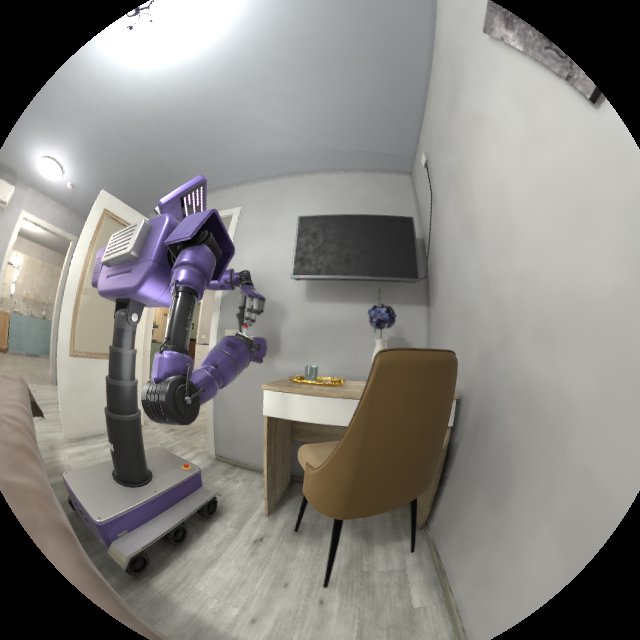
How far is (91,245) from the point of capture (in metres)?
0.96

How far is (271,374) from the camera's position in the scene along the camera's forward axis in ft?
4.51

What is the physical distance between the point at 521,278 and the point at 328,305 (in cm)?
109.1

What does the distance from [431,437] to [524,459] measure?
298mm

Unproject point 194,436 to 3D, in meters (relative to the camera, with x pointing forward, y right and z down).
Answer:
(1.637, -1.195, 1.110)

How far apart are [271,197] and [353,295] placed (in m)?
1.10

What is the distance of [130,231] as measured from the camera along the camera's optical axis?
551 mm

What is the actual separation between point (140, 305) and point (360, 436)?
0.90 m

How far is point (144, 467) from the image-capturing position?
0.56 m

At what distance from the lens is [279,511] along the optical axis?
2.850 feet

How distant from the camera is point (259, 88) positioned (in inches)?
29.67

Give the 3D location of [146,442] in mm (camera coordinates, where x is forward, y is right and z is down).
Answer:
(1220, -1461, 1032)

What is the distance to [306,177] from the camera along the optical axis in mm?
1585

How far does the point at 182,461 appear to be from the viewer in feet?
2.68

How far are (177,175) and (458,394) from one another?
2680 millimetres

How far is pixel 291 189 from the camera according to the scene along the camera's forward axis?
1586 mm

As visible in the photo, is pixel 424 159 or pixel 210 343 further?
pixel 210 343

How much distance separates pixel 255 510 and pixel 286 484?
321mm

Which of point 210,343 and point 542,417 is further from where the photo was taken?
point 210,343

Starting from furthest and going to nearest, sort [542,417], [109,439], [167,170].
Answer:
[167,170], [109,439], [542,417]

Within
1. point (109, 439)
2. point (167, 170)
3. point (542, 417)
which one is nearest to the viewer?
point (542, 417)

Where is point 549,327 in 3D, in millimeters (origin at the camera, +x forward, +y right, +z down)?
(301, 526, 17)

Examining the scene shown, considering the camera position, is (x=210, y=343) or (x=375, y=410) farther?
(x=210, y=343)
